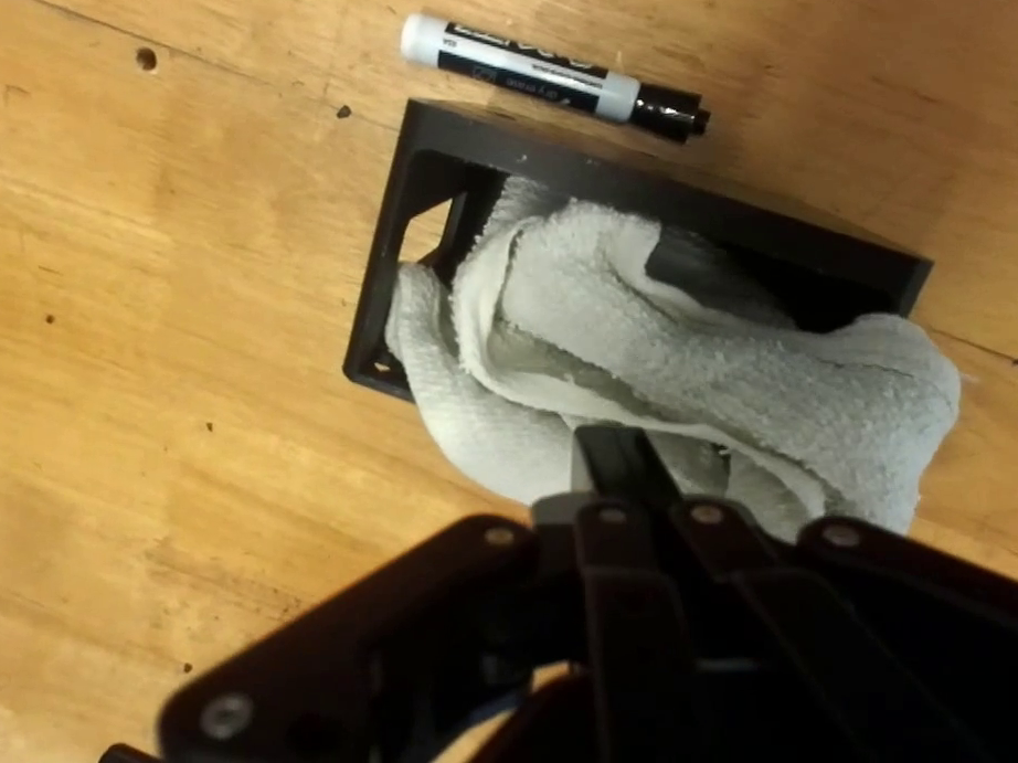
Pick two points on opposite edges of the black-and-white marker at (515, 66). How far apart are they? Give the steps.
True span ≈ 12.0 cm
Edge pixels: (402, 33), (705, 123)
Apparent span = √((705 - 402)² + (123 - 33)²) = 316 px
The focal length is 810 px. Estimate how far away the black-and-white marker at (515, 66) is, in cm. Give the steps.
Depth = focal length · true span / apparent span = 810 · 12.0 / 316 = 30.8 cm
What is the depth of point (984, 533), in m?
0.342
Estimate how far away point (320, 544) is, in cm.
40.2
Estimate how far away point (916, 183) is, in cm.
30.8
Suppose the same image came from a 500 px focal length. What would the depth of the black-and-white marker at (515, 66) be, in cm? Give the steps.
Depth = focal length · true span / apparent span = 500 · 12.0 / 316 = 19.0 cm
